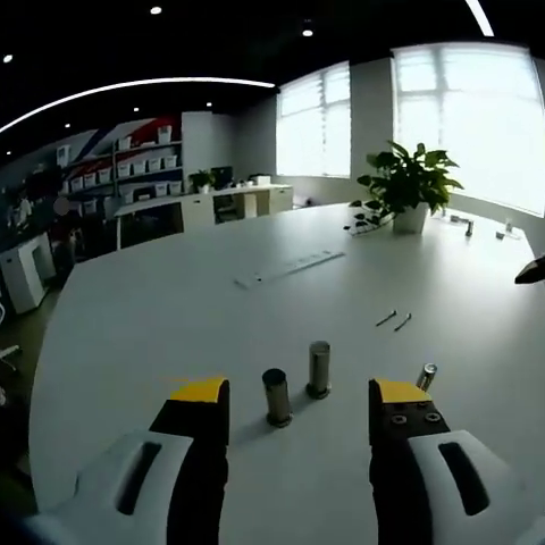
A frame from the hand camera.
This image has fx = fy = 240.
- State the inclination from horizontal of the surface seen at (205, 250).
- ~0 degrees
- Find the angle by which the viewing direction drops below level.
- ~24 degrees
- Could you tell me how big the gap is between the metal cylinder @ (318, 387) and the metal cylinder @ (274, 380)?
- ~3 cm
